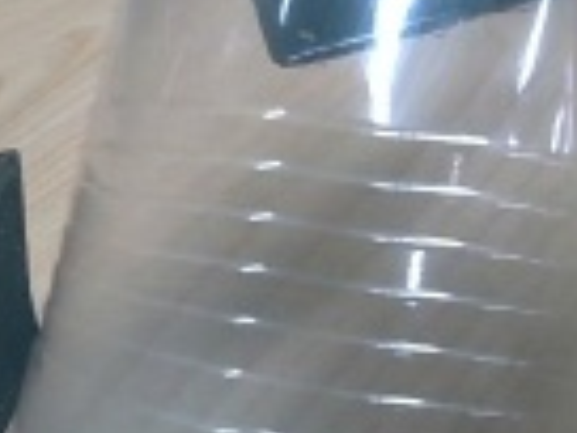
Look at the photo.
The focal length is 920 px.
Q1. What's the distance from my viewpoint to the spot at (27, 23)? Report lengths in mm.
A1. It's 291 mm away.

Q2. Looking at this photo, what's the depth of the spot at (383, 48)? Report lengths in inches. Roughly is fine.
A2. I'd estimate 3 in.

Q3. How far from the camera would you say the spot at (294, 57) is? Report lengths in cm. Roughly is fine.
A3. 8 cm from the camera.

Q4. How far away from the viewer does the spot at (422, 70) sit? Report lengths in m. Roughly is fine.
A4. Close to 0.08 m.

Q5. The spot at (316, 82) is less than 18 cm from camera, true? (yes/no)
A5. yes

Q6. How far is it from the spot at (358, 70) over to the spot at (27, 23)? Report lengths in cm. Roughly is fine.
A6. Somewhere around 24 cm.

